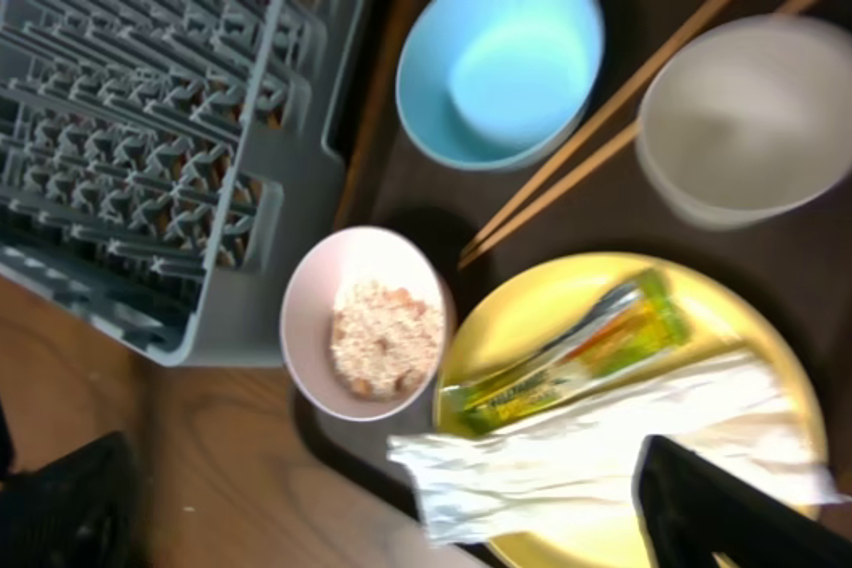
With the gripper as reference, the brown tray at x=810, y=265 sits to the right.
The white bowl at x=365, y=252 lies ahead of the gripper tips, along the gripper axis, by 10 inches.
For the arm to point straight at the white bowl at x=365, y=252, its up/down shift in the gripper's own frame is 2 inches down.
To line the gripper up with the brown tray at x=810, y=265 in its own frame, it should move 8 inches right and 1 inch down.
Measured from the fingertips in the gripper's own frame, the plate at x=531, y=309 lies 4 inches right, 3 inches down and 8 inches forward.
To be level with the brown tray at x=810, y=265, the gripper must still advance 6 inches.
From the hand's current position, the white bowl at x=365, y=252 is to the left.
